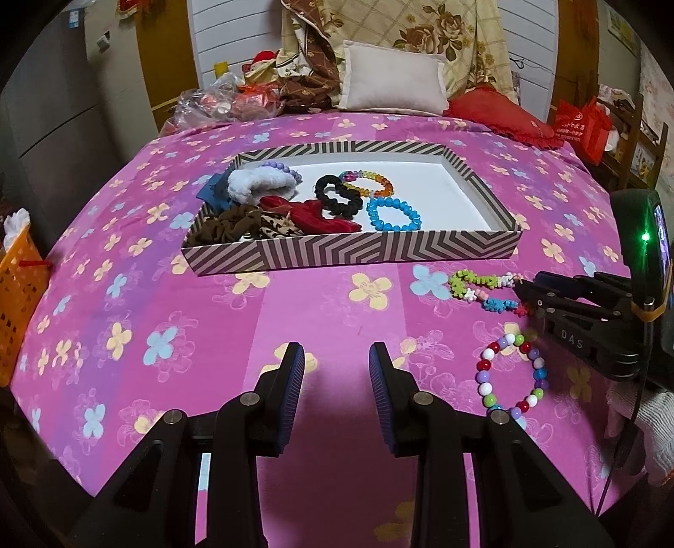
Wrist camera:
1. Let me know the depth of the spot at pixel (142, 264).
About 25.3 cm from the camera.
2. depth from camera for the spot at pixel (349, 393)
About 16.0 cm from the camera.
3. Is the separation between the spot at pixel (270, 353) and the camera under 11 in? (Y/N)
Y
